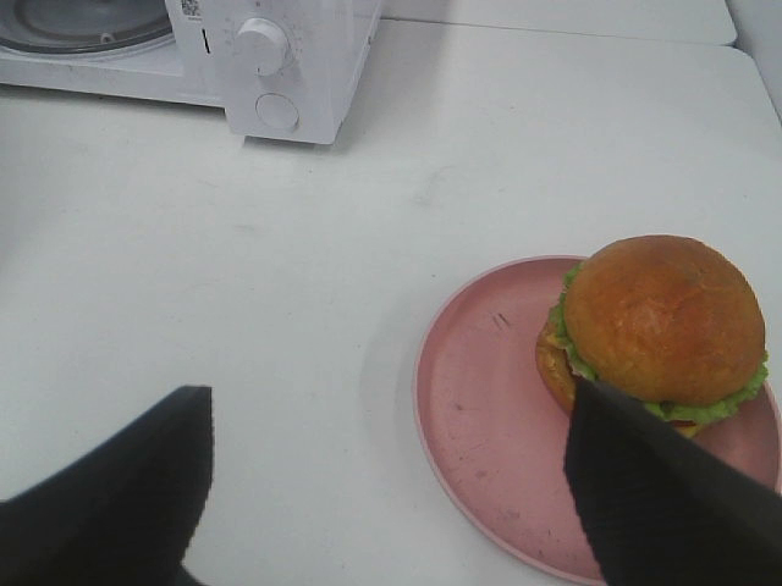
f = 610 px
Q1. left or right of the jaws: the golden-bun burger at <660, 330>
A1. right

Q2. lateral delta fingertips to the round pink plate at <489, 415>
A2. right: 64 mm

Q3. Would the gripper still be short of the round pink plate at <489, 415> after advancing 510 mm in the direction it points? (yes/no)
A3. no

Q4. How far in the gripper's pointing direction does the golden-bun burger at <660, 330> lie beyond the fingertips?
A4. around 158 mm

